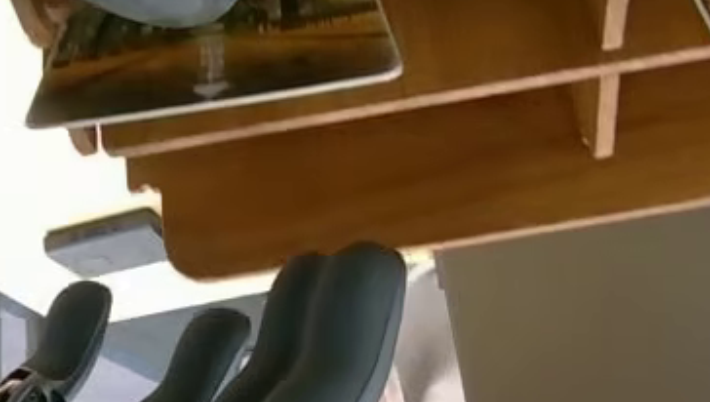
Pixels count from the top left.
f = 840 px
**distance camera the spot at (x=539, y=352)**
around 33.0 cm

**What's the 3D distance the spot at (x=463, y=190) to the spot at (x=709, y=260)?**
around 19.5 cm

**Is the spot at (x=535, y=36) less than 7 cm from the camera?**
no

